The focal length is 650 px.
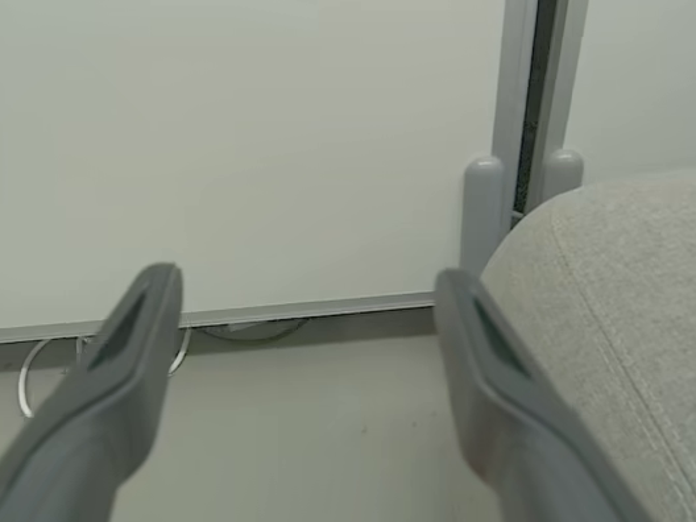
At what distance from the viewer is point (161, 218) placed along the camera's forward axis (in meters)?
0.653

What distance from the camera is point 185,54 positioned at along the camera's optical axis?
568 millimetres

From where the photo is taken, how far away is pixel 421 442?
668 millimetres

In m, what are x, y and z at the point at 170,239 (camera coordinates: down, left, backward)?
(-0.023, 0.188, -0.669)

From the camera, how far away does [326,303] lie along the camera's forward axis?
73.6 cm

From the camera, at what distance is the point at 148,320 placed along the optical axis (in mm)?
92

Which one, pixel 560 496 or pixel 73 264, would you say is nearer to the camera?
pixel 560 496

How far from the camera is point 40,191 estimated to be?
62.3cm

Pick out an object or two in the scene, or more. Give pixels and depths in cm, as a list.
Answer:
- pale wall panel (4, 48): 54.6 cm

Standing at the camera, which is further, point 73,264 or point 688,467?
point 73,264

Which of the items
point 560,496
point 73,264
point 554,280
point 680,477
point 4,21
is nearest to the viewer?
point 560,496

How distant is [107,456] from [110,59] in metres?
0.556

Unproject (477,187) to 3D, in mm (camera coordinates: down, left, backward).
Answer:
(-75, -132, -671)

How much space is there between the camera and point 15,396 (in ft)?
2.398

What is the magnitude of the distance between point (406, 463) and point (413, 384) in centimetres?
11.1

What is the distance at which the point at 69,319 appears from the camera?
70.9cm

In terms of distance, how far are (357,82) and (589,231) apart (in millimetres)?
318

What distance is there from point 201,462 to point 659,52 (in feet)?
1.971
